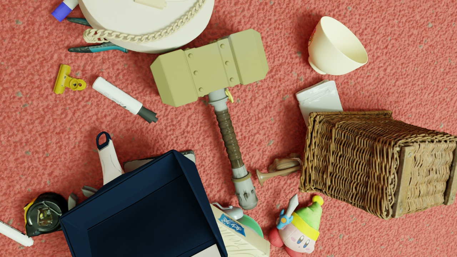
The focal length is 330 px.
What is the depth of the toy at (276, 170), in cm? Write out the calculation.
Edge pixels: (257, 177), (300, 159)
Actual size ≈ 9.7 cm
Apparent size = √((300 − 257)² + (177 − 159)²) = 47 px
Depth = focal length × actual size / apparent size = 330 × 9.7 / 47 = 68.1 cm
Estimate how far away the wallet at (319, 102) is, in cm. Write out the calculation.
Edge pixels: (299, 108), (338, 93)
Actual size ≈ 8.6 cm
Apparent size = √((338 − 299)² + (108 − 93)²) = 42 px
Depth = focal length × actual size / apparent size = 330 × 8.6 / 42 = 67.6 cm
